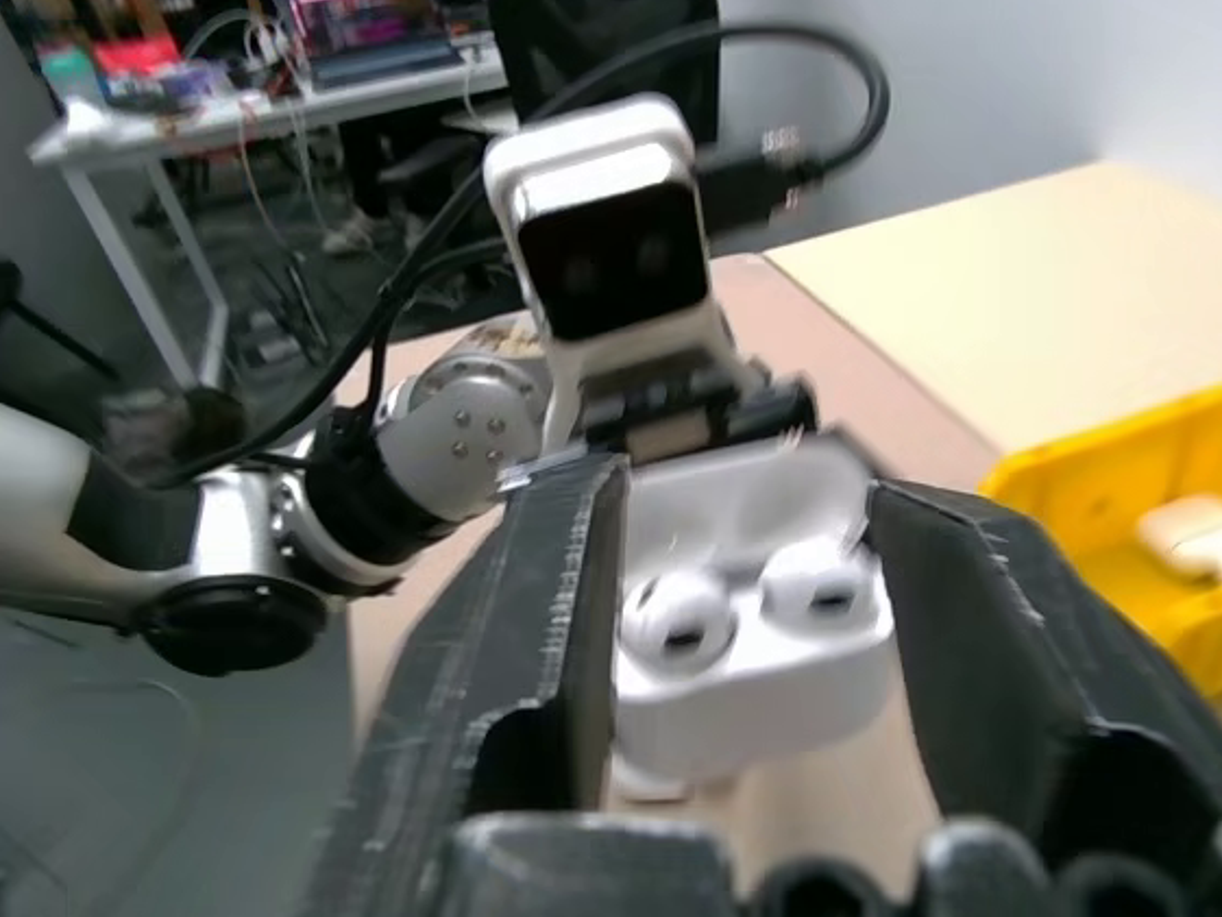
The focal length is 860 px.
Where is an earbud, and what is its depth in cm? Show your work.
Pixel: (678, 621)
Edge pixels: (677, 571), (677, 671)
Size in pixels = 671 − 571 = 100 px
Real size ≈ 1.7 cm
Distance = focal length × real size / size in pixels = 860 × 1.7 / 100 = 14.6 cm
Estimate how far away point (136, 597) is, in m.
0.30
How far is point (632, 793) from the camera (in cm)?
35.9
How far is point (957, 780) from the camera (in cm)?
7.4
